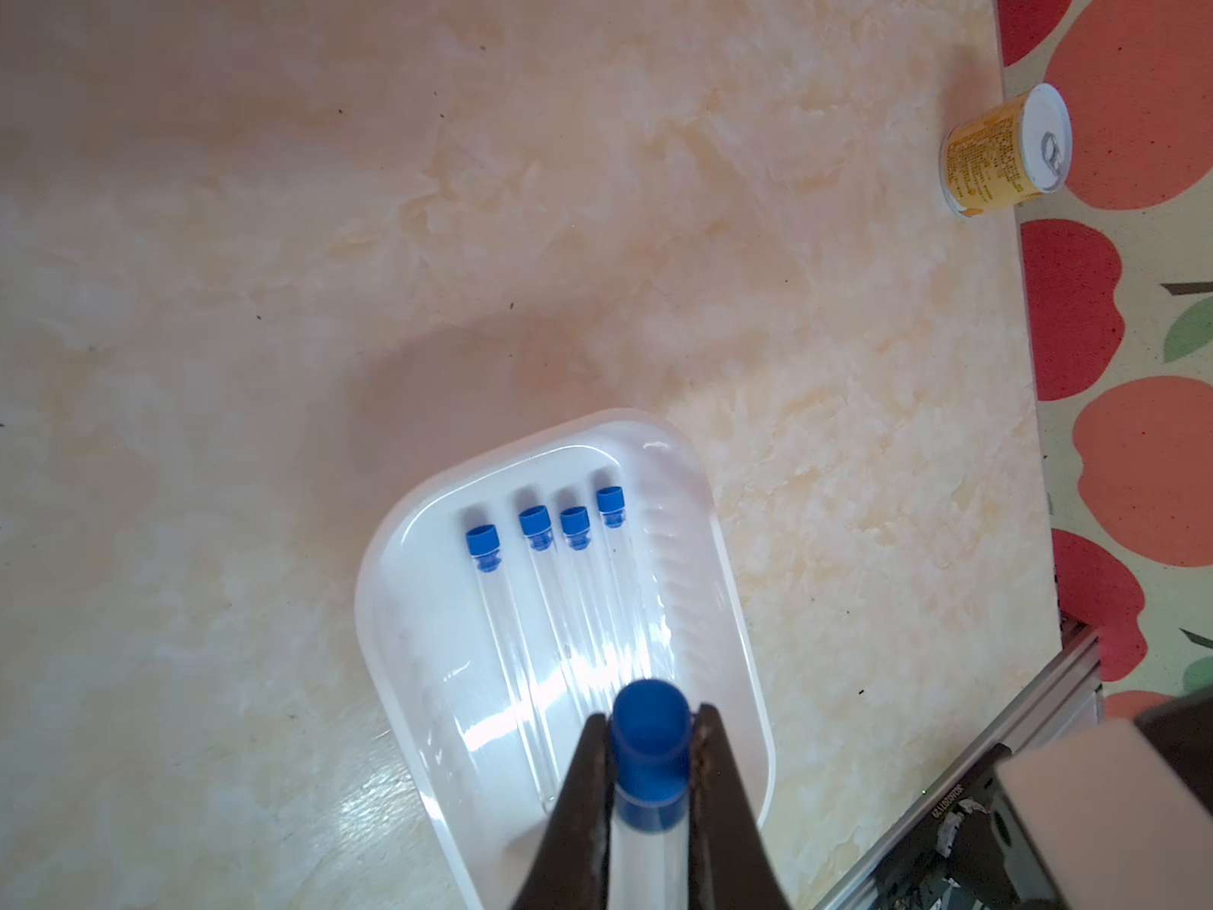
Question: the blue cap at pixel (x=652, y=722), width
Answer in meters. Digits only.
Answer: 0.012

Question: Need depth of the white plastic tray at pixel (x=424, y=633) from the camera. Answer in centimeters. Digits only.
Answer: 25.6

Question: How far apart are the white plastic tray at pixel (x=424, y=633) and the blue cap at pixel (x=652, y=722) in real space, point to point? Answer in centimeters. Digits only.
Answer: 20.5

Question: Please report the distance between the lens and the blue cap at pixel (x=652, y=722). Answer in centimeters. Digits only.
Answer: 8.8

